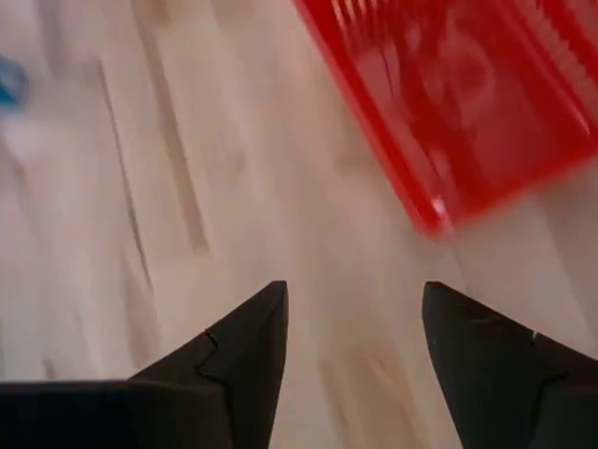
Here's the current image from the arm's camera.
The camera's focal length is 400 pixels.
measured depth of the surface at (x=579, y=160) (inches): 7.8
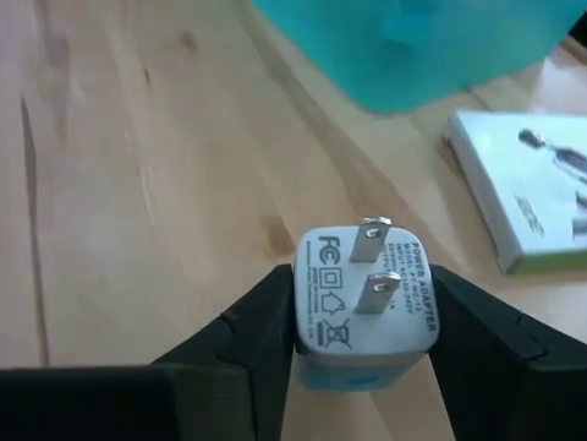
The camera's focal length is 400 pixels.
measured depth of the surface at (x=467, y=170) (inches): 6.9
